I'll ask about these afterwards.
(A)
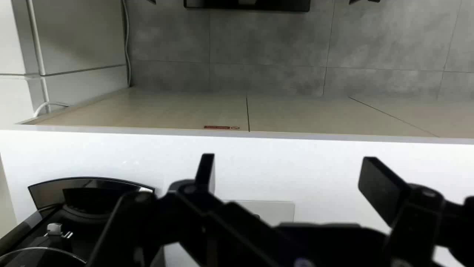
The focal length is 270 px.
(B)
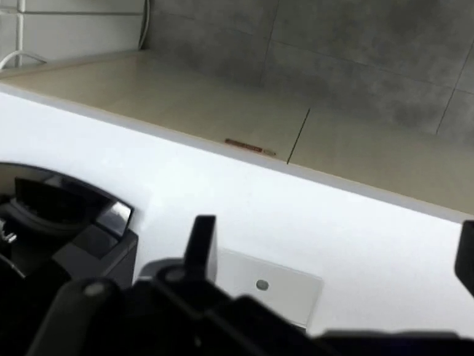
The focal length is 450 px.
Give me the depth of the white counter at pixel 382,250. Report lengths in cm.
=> I'd estimate 69.4 cm.
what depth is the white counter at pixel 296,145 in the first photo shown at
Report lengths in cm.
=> Roughly 60.6 cm.
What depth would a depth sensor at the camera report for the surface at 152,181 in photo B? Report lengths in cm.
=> Looks like 72.4 cm.
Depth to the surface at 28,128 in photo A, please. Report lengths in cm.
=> 58.4 cm.
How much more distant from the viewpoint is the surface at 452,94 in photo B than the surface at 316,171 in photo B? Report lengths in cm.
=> 71.3 cm, approximately.
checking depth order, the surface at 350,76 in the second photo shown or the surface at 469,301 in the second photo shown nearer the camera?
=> The closer one is the surface at 469,301 in the second photo shown.
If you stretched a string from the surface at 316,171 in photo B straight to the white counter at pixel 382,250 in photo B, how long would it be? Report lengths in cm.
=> 16.2 cm or so.
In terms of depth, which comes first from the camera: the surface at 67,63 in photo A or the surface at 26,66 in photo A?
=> Pretty sure it's the surface at 26,66 in photo A.
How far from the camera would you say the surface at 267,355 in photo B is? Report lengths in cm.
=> Estimated at 8.1 cm.
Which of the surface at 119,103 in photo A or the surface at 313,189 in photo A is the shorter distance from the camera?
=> The closer one is the surface at 313,189 in photo A.
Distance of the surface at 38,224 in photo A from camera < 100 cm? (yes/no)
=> Yes
